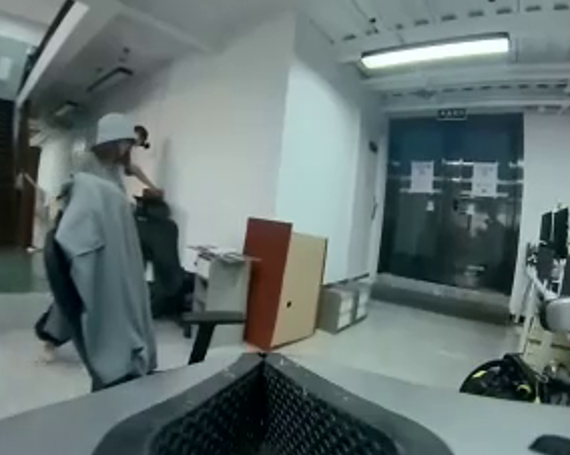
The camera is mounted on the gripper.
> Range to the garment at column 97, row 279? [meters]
0.553 m
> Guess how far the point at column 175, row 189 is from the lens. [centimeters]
320.1 cm
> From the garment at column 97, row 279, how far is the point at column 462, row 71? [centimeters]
362.8 cm
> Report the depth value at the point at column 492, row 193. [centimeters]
368.9 cm
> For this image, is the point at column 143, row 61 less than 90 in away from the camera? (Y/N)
N
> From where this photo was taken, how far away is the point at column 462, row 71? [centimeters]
276.3 cm
